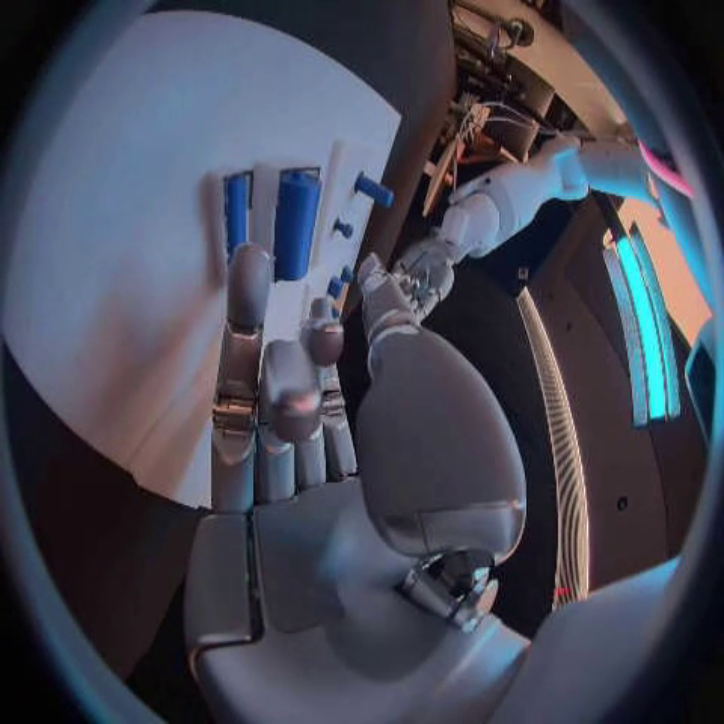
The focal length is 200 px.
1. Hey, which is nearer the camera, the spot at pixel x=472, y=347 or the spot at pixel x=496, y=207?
The spot at pixel x=496, y=207 is closer.
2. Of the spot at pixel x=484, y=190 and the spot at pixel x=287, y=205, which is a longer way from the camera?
The farther one is the spot at pixel x=484, y=190.
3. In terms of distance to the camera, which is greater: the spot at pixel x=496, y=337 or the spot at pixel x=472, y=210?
The spot at pixel x=496, y=337 is more distant.
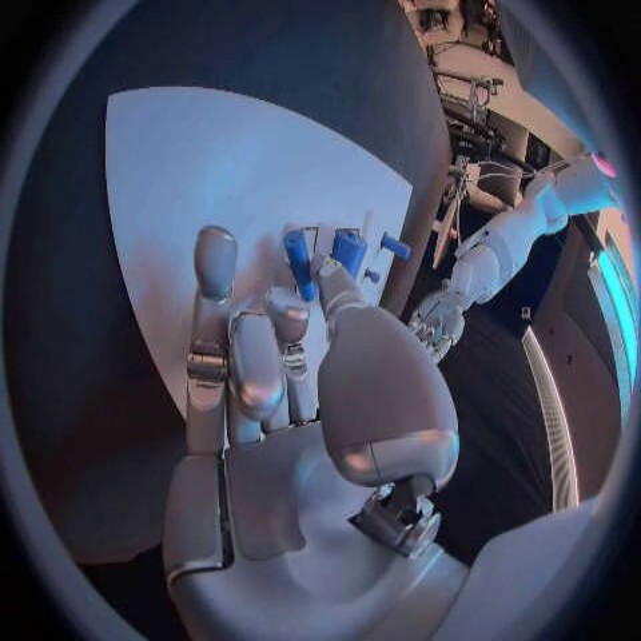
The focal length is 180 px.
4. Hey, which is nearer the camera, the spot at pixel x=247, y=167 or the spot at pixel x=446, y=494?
The spot at pixel x=247, y=167 is closer.
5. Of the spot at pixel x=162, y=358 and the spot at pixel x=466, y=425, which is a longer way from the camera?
The farther one is the spot at pixel x=466, y=425.
